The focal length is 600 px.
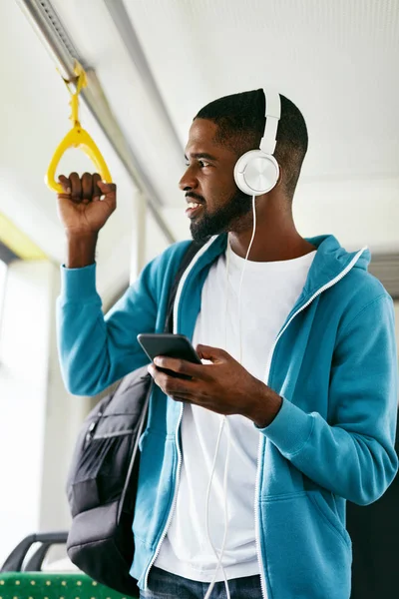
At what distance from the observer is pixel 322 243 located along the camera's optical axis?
3.71 ft

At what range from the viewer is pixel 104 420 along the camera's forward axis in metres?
1.29

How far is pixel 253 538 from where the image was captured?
883 millimetres

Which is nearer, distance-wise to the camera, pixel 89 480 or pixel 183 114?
pixel 89 480

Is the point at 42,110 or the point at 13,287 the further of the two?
the point at 13,287

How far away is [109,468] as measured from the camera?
1153 millimetres

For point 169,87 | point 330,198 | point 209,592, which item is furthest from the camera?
point 330,198

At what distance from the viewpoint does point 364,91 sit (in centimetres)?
203

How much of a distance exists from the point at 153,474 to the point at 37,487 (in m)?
1.52

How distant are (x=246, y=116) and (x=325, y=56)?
0.84 meters

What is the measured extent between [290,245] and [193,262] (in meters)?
0.20

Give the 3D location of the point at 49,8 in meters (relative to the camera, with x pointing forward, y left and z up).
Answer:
(1.44, 0.36, 0.70)

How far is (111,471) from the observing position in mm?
1145

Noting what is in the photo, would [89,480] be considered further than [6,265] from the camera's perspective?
No

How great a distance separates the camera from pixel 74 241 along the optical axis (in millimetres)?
1094

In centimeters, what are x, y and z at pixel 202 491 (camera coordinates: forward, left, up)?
(94, -1, -30)

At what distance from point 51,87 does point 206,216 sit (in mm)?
1076

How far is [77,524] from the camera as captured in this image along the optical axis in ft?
3.68

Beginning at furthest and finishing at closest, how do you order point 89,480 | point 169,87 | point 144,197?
point 144,197 → point 169,87 → point 89,480

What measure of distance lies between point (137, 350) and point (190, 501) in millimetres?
326

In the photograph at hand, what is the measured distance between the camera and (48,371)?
99.8 inches

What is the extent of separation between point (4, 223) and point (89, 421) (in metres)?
1.29

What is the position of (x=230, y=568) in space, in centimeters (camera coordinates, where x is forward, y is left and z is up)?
(88, -5, -39)
